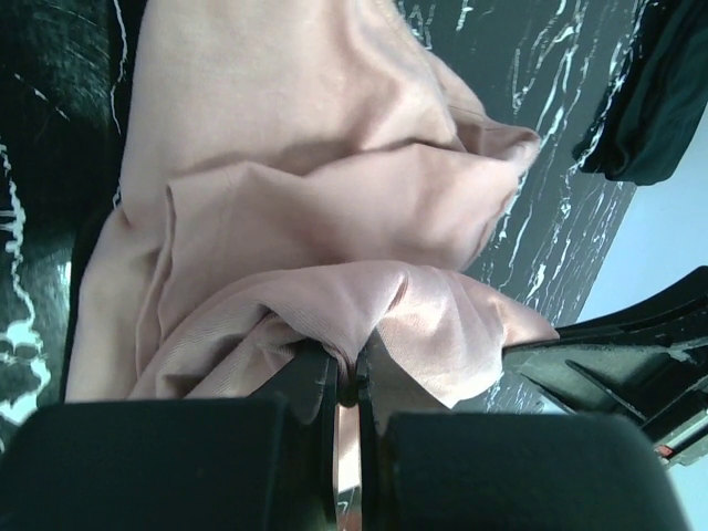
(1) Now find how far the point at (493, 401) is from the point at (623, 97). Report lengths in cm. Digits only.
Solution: 38.3
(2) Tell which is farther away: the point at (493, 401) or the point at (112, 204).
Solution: point at (493, 401)
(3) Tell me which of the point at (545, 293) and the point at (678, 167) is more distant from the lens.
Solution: point at (678, 167)
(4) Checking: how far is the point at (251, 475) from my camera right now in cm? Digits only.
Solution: 3.0
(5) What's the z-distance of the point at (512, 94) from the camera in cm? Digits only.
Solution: 26.7
